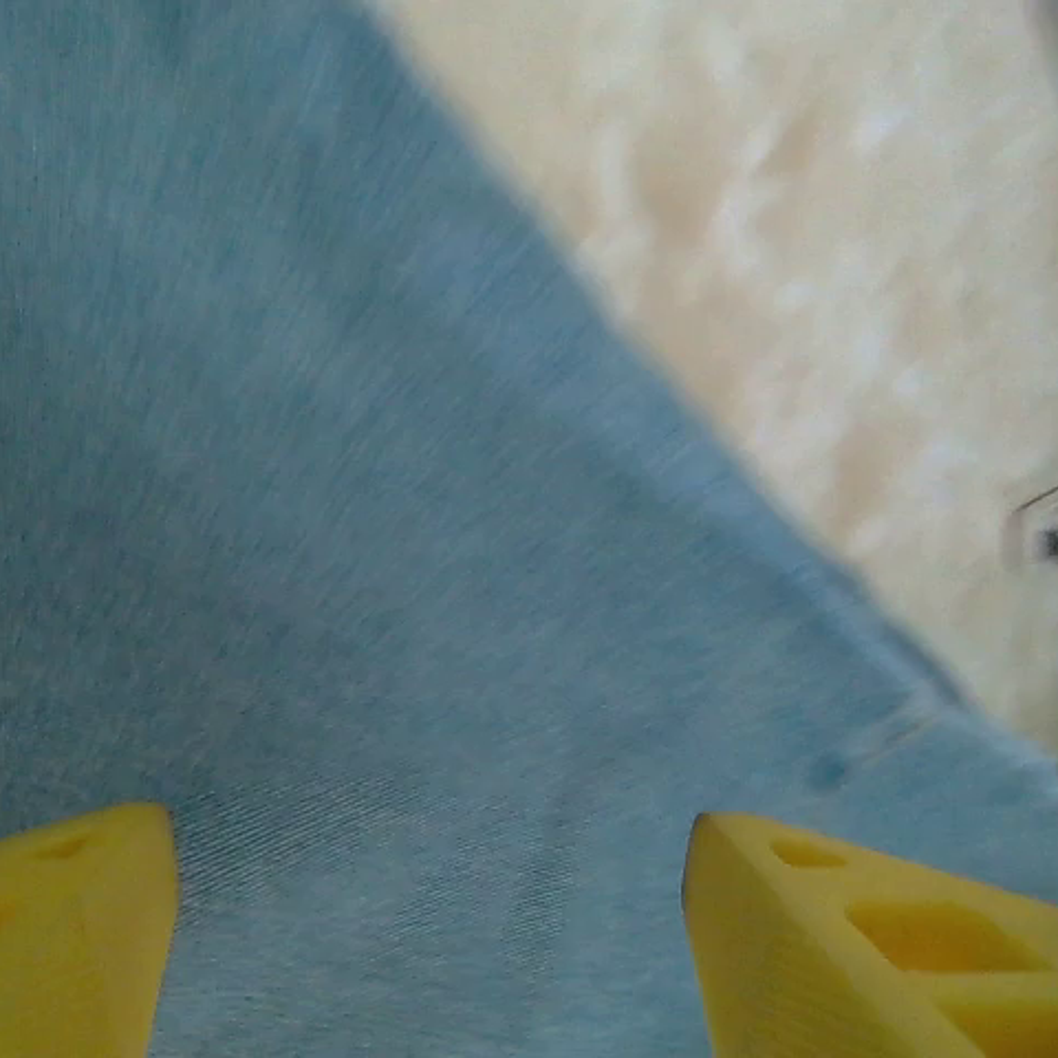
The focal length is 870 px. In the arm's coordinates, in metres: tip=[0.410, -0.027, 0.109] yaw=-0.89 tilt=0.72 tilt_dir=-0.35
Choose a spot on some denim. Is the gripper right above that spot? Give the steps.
Denim: at (201, 461)
Spot straight below the gripper: (146, 672)
Offset right in the picture ≈ 0.012 m
Offset up in the picture ≈ 0.040 m
Picture right, in the arm's axes = (cos(yaw), sin(yaw)) = (cos(-0.89), sin(-0.89)) = (0.629, -0.777)
Picture up, in the arm's axes = (-sin(yaw), cos(yaw)) = (0.777, 0.629)
Move = offset right * picture right + offset up * picture up = 0.012 * (0.629, -0.777) + 0.040 * (0.777, 0.629) = (0.039, 0.016) m
New position = tip + move = (0.410, -0.027) + (0.039, 0.016) = (0.449, -0.011) m
Length of the move = sqrt(0.039^2 + 0.016^2) = 0.042 m
Lined up (within 0.02 m)? 0.042 >= 0.02, so no
